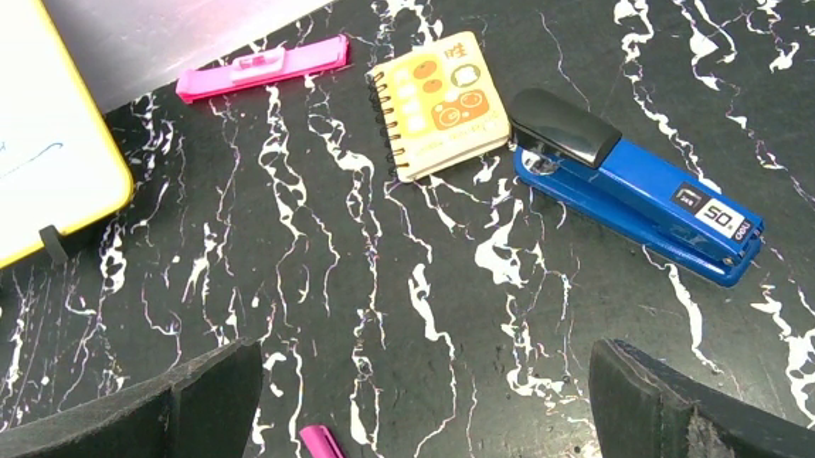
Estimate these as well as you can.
### If a grasp were aimed at the exact centre of this view, on which side of the gripper would the blue stapler be, left or right?
right

### If a reach ended at the purple cap at (319, 443) instead of the blue stapler, which way must the arm go to fix it, right or left?
right

### Would a small leftward step of the gripper, as seen by the wrist camera, shrink its side-to-side gap to the purple cap at (319, 443)?
yes

